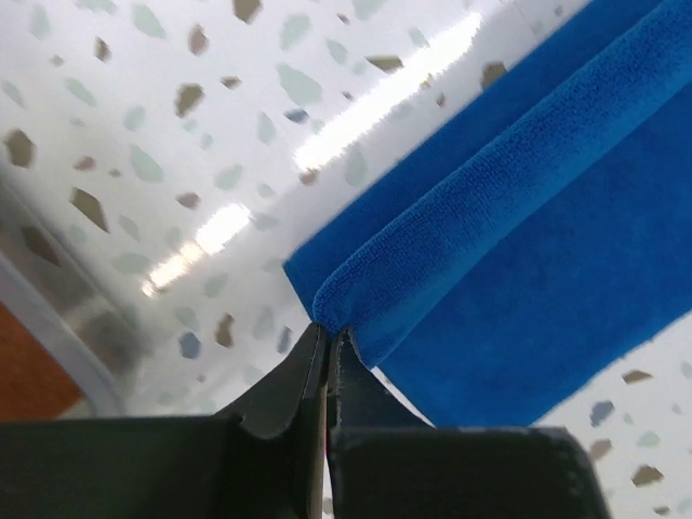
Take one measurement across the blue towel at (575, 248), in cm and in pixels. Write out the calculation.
Real size ≈ 17.4 cm
Endpoints: (461, 111), (650, 337)
Size in pixels = √((650 − 461)² + (337 − 111)²) = 295 px
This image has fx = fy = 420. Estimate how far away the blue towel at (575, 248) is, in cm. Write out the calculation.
Depth = focal length × real size / size in pixels = 420 × 17.4 / 295 = 24.8 cm
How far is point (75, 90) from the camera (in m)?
0.213
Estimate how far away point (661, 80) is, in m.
0.175
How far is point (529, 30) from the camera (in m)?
0.220
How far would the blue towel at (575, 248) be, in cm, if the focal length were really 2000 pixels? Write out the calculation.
Depth = focal length × real size / size in pixels = 2000 × 17.4 / 295 = 118.0 cm
